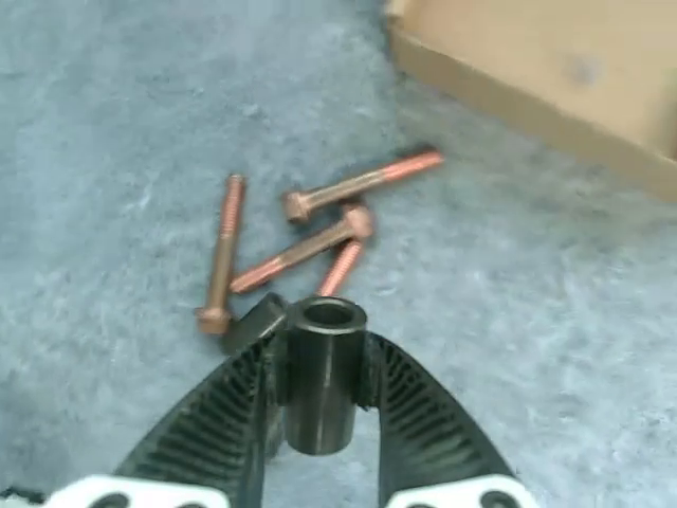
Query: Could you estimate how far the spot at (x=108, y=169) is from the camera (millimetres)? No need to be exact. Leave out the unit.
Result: 237
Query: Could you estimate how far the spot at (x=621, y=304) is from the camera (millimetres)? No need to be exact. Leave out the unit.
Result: 209
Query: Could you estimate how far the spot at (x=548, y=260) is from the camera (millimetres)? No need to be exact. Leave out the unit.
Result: 212
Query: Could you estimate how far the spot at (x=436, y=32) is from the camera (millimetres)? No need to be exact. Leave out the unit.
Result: 209
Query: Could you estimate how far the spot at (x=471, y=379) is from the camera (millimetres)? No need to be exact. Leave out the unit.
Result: 219
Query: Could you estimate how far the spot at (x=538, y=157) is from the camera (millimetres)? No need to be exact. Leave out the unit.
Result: 210
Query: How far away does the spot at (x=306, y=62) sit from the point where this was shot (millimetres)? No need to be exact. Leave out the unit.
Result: 220
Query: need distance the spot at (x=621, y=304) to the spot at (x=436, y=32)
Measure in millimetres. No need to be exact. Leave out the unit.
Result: 143
